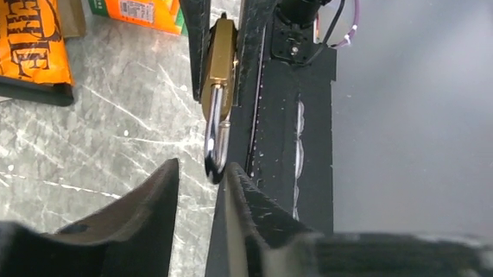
Question: What's the spacing between the jaw tips and the chips bag located at (14, 40) in meters? Return JSON.
Answer: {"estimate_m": 0.361}

